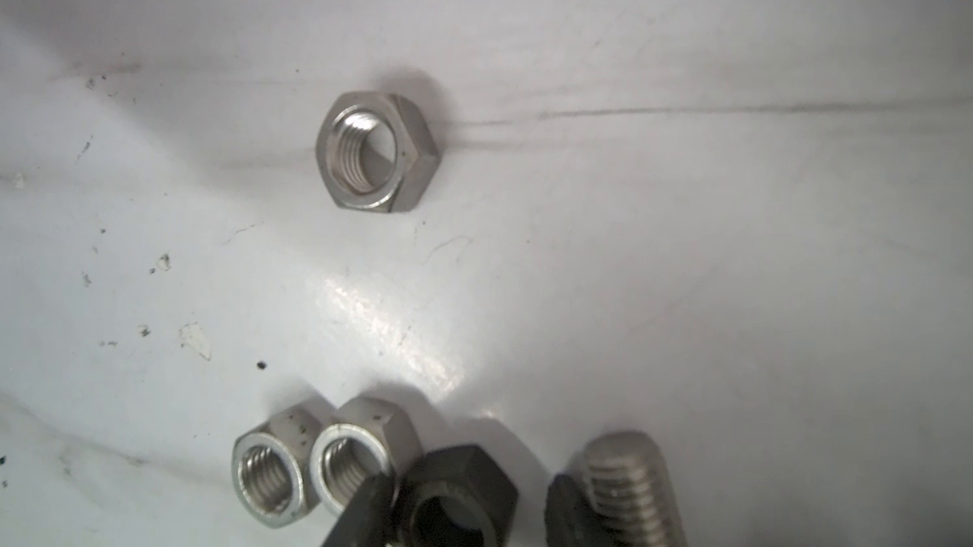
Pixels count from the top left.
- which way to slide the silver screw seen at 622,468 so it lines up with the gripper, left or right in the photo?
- left
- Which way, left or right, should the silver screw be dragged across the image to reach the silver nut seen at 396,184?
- left
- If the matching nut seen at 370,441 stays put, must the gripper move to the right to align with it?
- no
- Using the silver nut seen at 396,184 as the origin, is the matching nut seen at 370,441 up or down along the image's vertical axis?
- down
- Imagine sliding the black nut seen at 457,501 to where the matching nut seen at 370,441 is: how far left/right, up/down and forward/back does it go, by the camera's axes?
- 20 millimeters left, then 13 millimeters up, then 1 millimeter back
